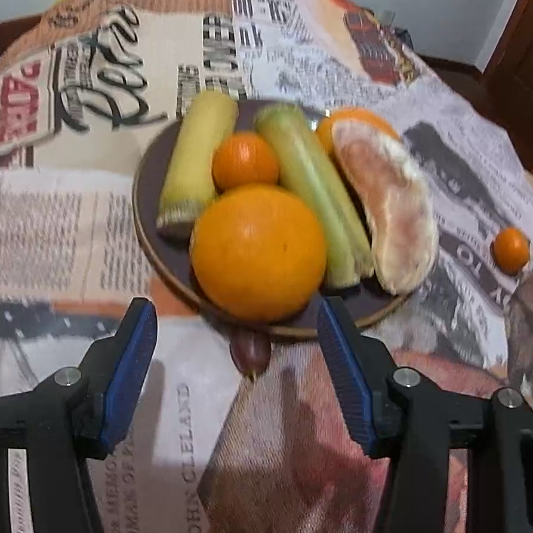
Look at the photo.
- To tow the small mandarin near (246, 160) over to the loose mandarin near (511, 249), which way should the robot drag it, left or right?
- Right
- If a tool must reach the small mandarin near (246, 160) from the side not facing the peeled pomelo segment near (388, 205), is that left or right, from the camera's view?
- Left
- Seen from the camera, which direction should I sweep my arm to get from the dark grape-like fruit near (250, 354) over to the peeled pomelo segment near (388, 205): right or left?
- Right
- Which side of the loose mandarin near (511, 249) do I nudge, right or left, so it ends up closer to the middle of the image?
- Right
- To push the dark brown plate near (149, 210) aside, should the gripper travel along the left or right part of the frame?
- Left
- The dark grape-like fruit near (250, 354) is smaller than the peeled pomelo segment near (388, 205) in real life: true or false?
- True
